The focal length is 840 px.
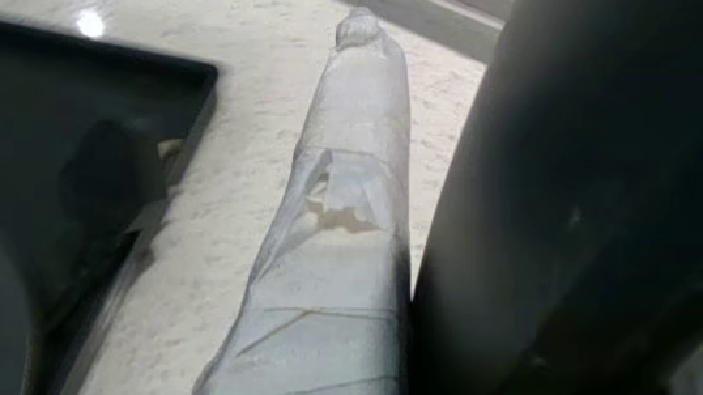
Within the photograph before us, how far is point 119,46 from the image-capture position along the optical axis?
13.64 inches

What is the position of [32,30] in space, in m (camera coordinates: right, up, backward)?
(-0.130, 0.069, -0.351)

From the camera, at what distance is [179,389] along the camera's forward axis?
11.05 inches

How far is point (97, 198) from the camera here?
0.906 feet

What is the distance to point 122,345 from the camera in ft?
0.948

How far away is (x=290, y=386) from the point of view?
7.9cm

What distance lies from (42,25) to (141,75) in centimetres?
5.0

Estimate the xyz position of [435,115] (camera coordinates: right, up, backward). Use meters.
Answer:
(0.034, 0.033, -0.335)

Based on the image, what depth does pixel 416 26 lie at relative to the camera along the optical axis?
36.0 cm

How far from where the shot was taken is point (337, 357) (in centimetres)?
8.1

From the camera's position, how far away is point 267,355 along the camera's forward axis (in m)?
0.081

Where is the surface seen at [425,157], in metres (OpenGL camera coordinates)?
(0.029, 0.015, -0.323)

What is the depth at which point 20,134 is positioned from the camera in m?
0.331
